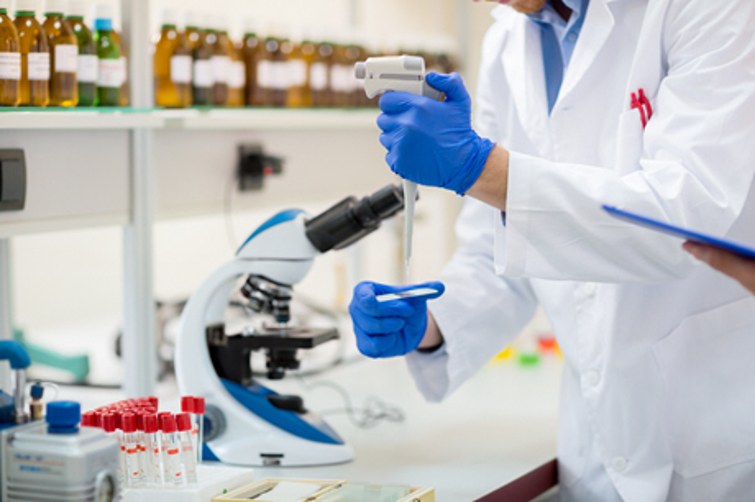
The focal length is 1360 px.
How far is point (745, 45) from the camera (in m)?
1.633
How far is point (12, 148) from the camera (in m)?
1.805
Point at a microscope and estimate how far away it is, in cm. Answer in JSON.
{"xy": [281, 340], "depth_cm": 186.8}
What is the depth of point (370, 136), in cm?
272.0
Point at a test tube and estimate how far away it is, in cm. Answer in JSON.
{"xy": [187, 447], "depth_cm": 164.5}
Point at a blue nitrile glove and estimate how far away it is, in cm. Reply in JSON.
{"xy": [434, 136], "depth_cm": 158.4}
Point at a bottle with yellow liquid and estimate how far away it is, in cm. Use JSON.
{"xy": [173, 64], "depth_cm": 219.3}
